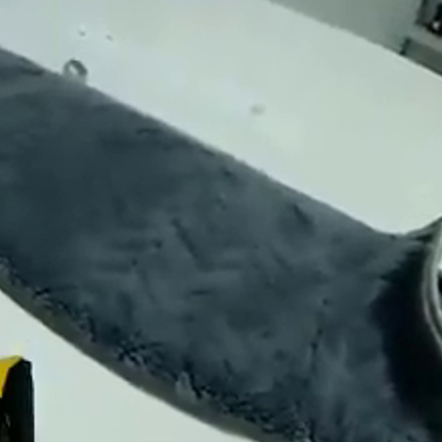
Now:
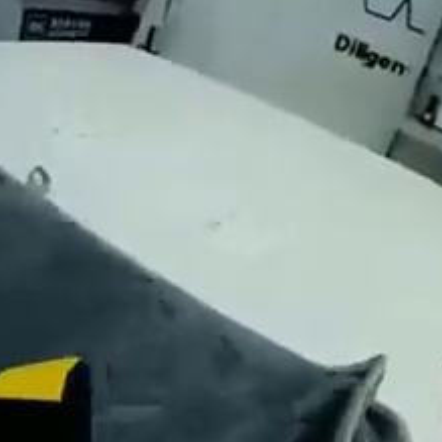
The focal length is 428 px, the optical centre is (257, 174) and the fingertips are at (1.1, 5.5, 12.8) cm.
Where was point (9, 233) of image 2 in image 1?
[52, 120]
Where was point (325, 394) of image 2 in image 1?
[397, 256]
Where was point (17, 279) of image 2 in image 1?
[67, 162]
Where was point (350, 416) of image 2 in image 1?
[429, 270]
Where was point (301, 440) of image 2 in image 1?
[384, 298]
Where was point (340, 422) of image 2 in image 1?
[421, 277]
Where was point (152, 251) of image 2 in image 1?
[203, 131]
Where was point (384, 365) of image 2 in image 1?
out of view
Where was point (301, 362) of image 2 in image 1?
[365, 228]
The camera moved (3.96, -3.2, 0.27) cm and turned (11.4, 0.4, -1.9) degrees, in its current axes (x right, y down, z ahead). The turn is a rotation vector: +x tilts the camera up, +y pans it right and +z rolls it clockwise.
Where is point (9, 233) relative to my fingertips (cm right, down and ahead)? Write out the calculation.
Match in image 1: (52, 120)
Lens distortion: too large to triangulate
Depth ≈ 28.0 cm
Right of the camera ≈ -18.7 cm
Down from the camera ≈ 4.4 cm
Offset = (right, down, depth) − fingertips = (-18.7, 4.4, 28.0) − (1.1, 5.5, 12.8) = (-19.8, -1.1, 15.2) cm
Between the fingers? no
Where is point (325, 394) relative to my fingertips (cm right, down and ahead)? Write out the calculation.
Match in image 1: (397, 256)
Lens distortion: noticeable, but triangulation still works here
Without the rotation = (397, 256) rotated by (-11.4, -0.4, 1.9) degrees = (398, 354)
Shift in x = 398 − 325 = 73 px
Pixels from centre = 398 − 257 = 141 px
Depth = (focal length × move right − pixels from centre × move ahead) ÷ shift = (428 × 3.96 − 141 × 0.27) ÷ 73 = (1694.88 − 38.07) ÷ 73 = 1656.81 ÷ 73 = 22.7 cm
Right of the camera ≈ 4.0 cm
Down from the camera ≈ 13.0 cm
Offset = (right, down, depth) − fingertips = (4.0, 13.0, 22.7) − (1.1, 5.5, 12.8) = (2.9, 7.5, 9.9) cm
Between the fingers? no
